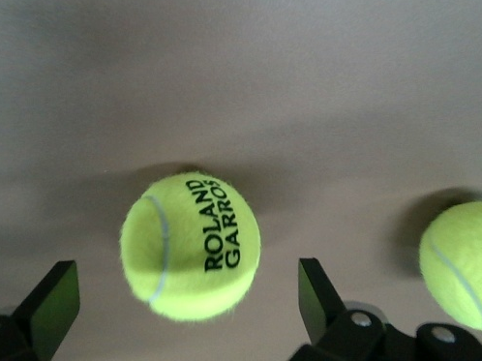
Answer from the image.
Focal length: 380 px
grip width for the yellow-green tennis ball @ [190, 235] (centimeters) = 6.1
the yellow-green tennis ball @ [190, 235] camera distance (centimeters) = 15.3
